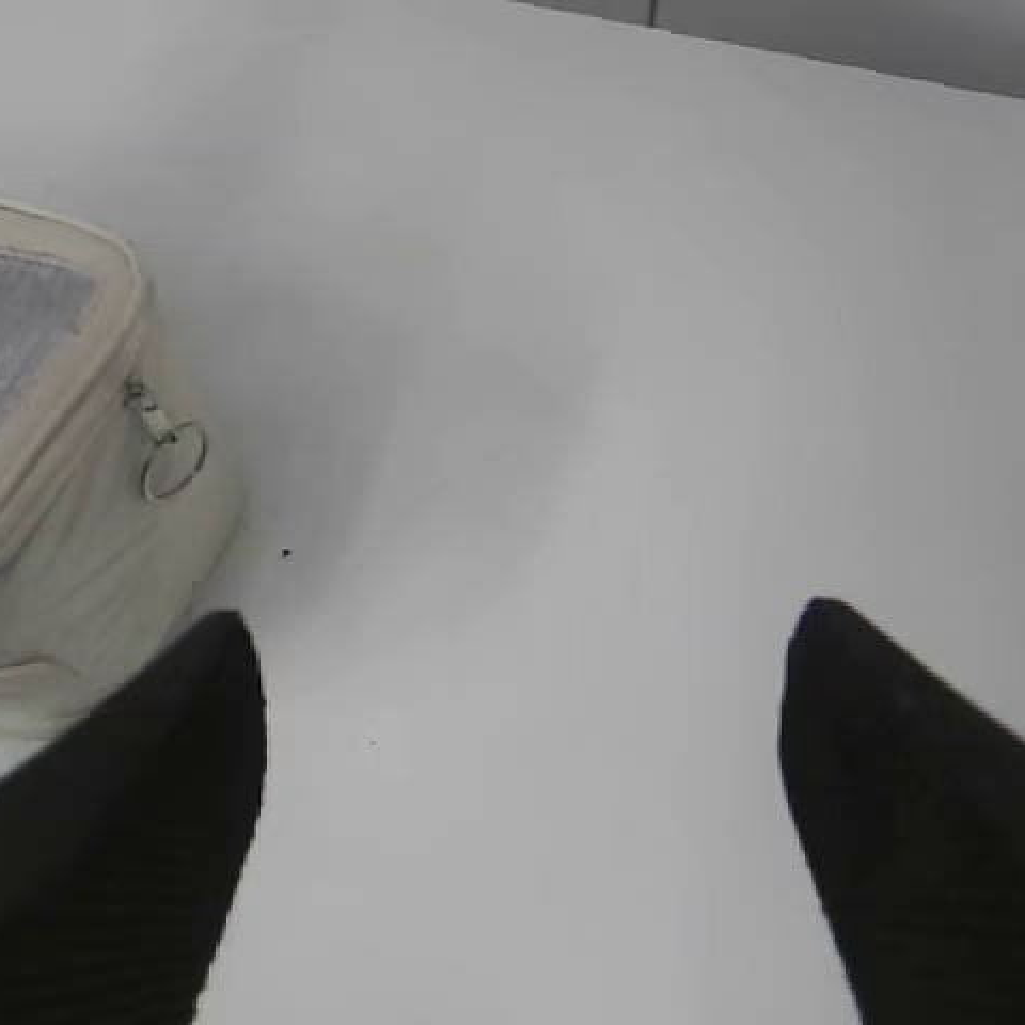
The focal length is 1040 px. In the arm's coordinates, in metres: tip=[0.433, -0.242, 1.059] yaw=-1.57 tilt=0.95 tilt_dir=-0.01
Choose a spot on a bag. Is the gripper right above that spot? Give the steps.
Bag: at (43, 534)
Spot straight below the gripper: (507, 951)
Offset right in the image ≈ -0.130 m
Offset up in the image ≈ 0.096 m
Image right, in the arm's axes = (cos(yaw), sin(yaw)) = (cos(-1.57), sin(-1.57)) = (0.001, -1.000)
Image up, in the arm's axes = (-sin(yaw), cos(yaw)) = (1.000, 0.001)
Move = offset right × image right + offset up × image up = -0.130 × (0.001, -1.000) + 0.096 × (1.000, 0.001) = (0.096, 0.130) m
Target = tip + move = (0.433, -0.242) + (0.096, 0.130) = (0.529, -0.112) m
Length of the move = √(0.096² + 0.130²) = 0.162 m
Lined up (within 0.02 m)? 0.162 ≥ 0.02, so no
